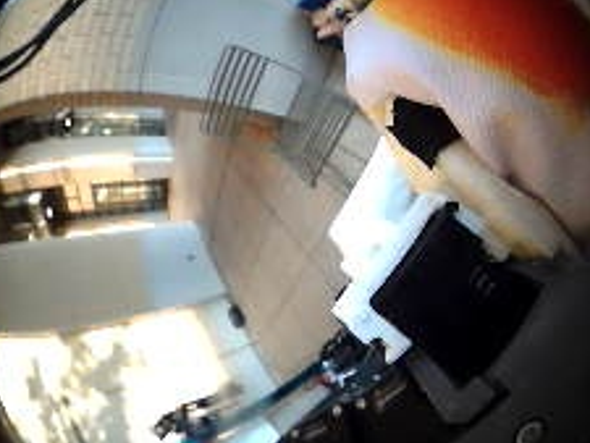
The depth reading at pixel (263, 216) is 2.06 m.
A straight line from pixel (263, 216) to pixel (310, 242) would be 0.69 m long.
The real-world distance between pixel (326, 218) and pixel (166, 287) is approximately 2.89 m.
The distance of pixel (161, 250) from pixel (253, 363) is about 2.51 m.
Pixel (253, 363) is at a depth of 2.52 m.
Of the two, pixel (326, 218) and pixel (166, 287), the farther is pixel (166, 287).
